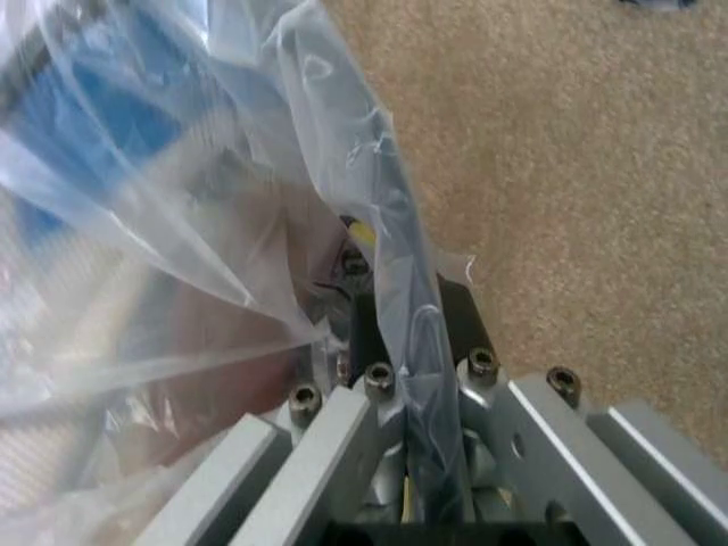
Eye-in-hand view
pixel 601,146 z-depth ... 10.7 in
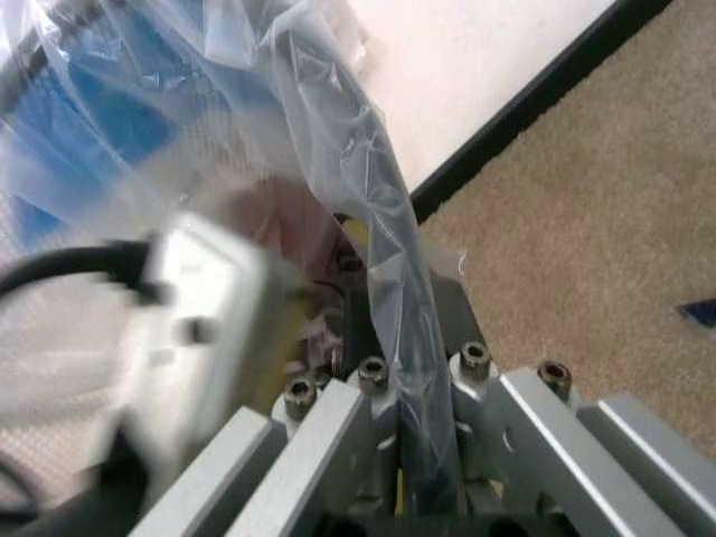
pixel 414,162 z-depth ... 19.8 in
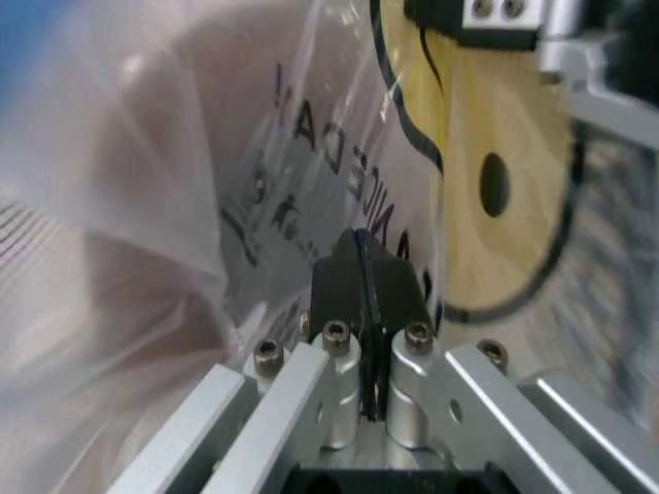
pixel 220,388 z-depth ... 2.9 in
